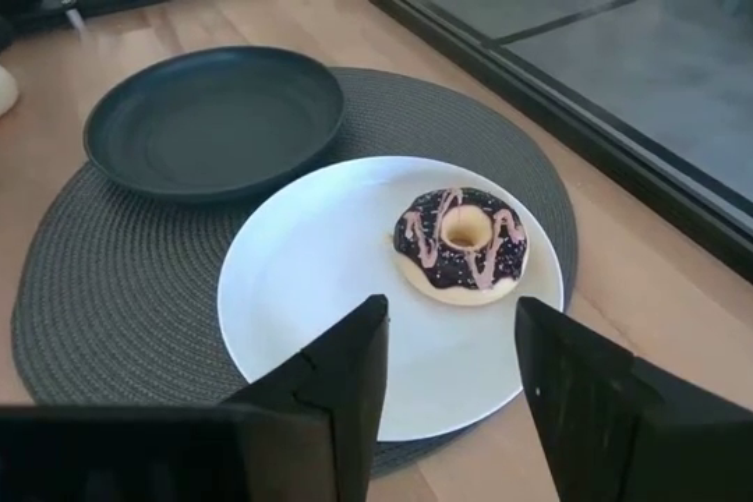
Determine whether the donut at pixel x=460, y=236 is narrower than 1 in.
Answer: no
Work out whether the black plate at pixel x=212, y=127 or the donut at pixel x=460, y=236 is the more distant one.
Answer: the black plate
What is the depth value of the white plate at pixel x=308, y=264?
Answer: about 27.8 cm
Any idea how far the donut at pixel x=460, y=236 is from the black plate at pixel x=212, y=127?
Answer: about 22.7 cm
